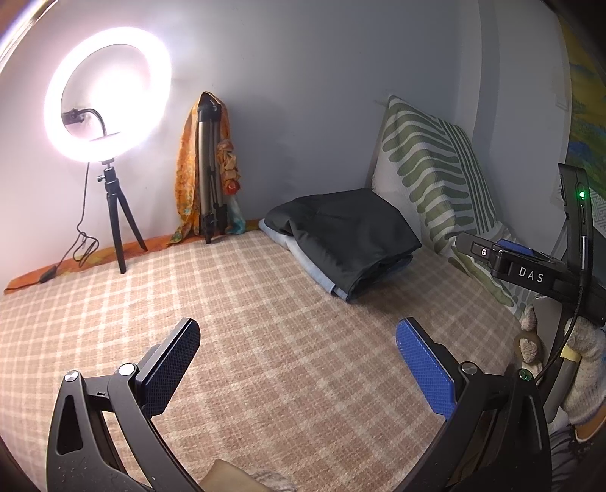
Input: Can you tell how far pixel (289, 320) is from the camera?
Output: 32.9 centimetres
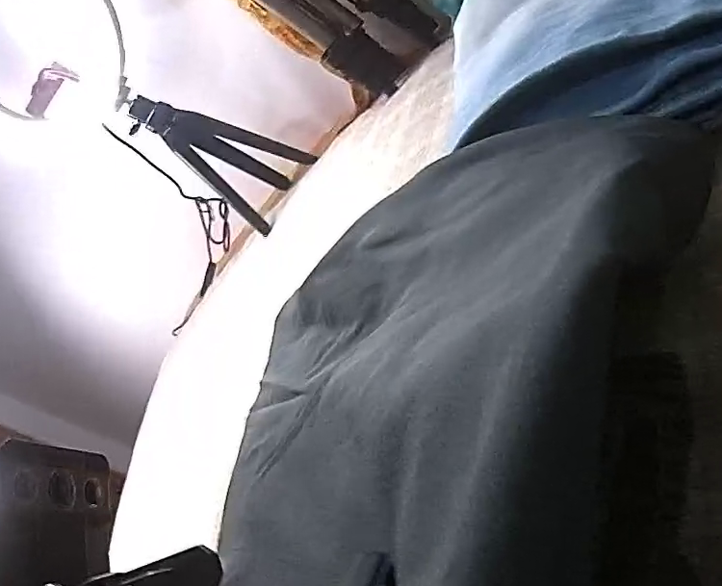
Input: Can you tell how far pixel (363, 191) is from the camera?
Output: 38.0 centimetres
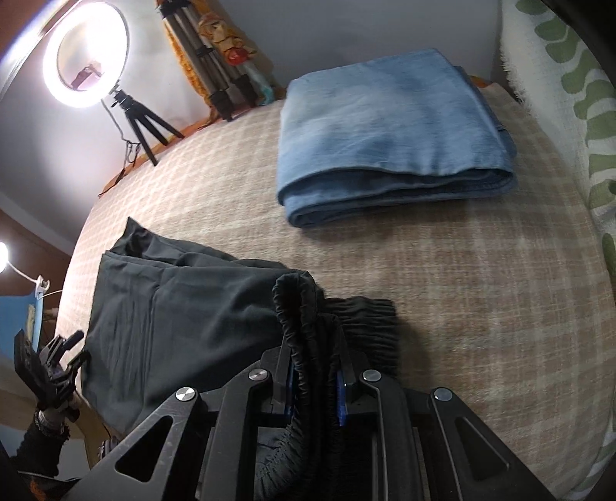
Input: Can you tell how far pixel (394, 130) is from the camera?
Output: 17.8 centimetres
